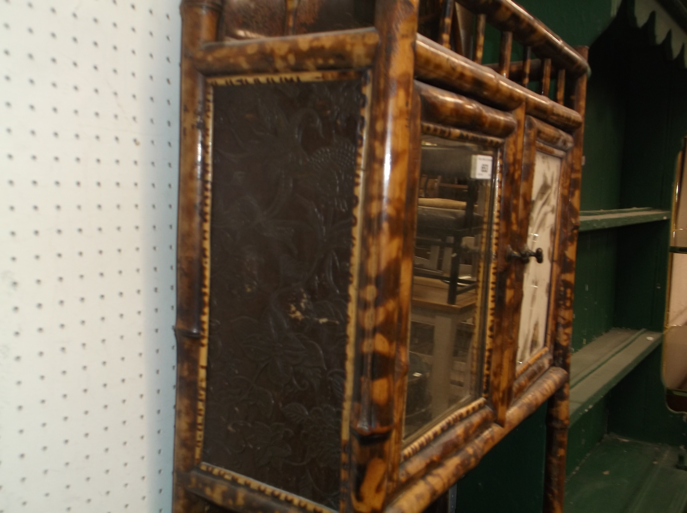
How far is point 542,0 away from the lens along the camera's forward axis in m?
1.37

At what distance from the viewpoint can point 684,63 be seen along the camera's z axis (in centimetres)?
191

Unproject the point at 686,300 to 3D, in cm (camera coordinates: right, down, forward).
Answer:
(213, 27, 338)

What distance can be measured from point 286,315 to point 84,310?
0.90ft

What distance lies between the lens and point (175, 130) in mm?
835

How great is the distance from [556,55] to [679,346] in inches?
113

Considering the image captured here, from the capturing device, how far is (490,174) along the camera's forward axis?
34.0 inches

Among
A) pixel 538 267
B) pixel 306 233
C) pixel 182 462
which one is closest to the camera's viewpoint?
pixel 306 233

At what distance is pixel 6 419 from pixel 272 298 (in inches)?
13.9

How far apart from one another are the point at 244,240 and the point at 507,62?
0.56 meters

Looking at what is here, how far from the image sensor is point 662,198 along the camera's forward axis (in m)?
2.39

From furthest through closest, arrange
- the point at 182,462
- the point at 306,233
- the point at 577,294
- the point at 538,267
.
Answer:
the point at 577,294, the point at 538,267, the point at 182,462, the point at 306,233

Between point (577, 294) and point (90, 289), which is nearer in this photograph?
point (90, 289)

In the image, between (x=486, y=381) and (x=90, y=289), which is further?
(x=486, y=381)

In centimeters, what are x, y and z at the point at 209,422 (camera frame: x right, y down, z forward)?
(-19, 24, 79)

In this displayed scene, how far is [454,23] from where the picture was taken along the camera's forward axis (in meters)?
1.21

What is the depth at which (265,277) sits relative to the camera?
72cm

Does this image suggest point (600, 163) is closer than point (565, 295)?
No

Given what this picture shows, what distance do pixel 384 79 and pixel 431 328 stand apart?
377mm

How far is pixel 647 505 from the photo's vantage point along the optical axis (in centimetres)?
183

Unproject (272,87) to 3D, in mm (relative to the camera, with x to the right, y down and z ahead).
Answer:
(-89, -214, 689)

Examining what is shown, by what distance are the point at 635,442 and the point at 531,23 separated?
2.14 m

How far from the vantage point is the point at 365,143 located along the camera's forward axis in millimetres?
619
